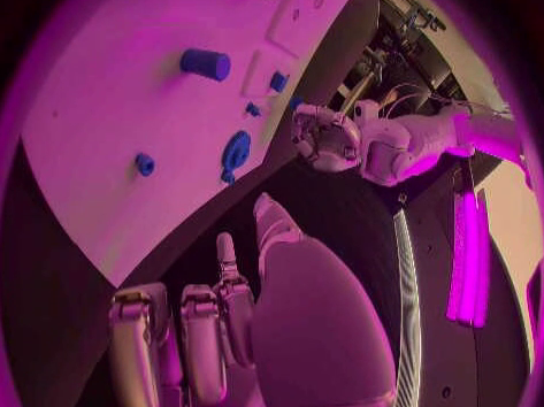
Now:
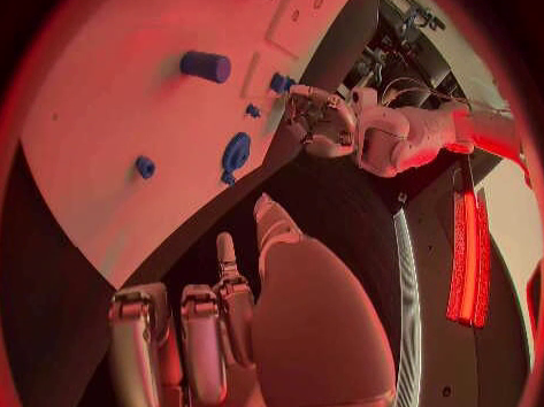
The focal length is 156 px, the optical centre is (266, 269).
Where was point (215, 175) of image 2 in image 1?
[215, 173]
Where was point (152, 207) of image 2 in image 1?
[152, 205]
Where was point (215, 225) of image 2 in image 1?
[215, 225]
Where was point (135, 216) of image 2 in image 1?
[134, 214]
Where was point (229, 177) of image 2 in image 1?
[229, 176]
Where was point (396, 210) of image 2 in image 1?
[396, 211]
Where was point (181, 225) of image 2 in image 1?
[180, 224]
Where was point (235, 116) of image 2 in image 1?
[235, 115]
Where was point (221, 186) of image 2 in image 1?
[221, 185]
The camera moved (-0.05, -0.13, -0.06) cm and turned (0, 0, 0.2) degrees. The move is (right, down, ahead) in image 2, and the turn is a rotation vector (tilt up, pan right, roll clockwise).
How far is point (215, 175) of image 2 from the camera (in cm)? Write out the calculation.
Same point in image 1: (215, 173)
Lens distortion: too large to triangulate
Estimated depth ≈ 23.8 cm
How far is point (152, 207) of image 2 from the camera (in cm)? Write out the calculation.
Same point in image 1: (152, 205)
Lens distortion: too large to triangulate
Estimated depth ≈ 15.1 cm
